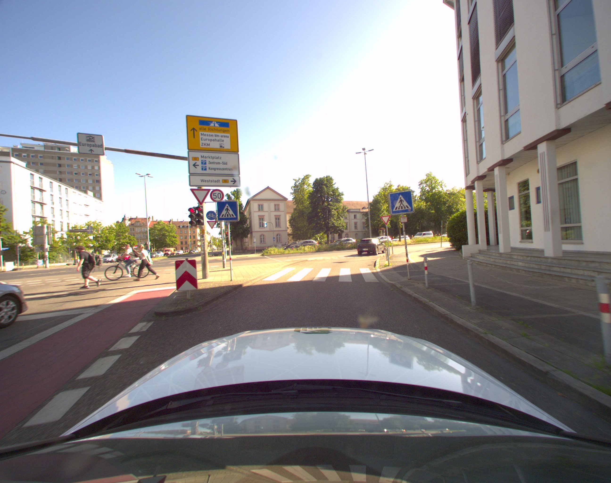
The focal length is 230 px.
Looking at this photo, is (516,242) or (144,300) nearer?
(144,300)

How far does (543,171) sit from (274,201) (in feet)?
177

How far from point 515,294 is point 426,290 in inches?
71.0

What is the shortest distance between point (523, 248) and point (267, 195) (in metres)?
52.4

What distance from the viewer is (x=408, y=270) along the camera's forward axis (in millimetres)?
10527

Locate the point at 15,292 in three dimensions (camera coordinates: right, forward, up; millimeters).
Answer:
(-6122, 4754, -1071)

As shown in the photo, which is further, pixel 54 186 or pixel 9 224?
pixel 54 186

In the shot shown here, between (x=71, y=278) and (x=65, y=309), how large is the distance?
10.4 metres

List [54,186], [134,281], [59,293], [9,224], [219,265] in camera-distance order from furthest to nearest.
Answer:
[54,186] > [9,224] > [219,265] > [134,281] > [59,293]

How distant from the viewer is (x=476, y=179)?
11.5 meters

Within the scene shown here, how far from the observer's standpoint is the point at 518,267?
727cm

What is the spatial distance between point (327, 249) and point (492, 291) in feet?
78.8

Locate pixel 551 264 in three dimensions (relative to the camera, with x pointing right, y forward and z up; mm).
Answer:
(7065, 6679, -692)

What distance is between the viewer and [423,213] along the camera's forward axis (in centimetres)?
6297

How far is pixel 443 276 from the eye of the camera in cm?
794

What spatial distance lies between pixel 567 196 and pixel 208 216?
54.0 feet

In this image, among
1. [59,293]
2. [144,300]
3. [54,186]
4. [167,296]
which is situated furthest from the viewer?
[54,186]

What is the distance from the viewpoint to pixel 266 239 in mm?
56915

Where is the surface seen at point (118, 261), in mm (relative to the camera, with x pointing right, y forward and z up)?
(-9280, 11110, -1008)

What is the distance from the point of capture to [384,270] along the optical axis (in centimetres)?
1111

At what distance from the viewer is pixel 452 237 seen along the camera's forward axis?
17405mm

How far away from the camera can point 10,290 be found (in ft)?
15.2

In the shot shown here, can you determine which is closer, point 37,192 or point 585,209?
point 585,209
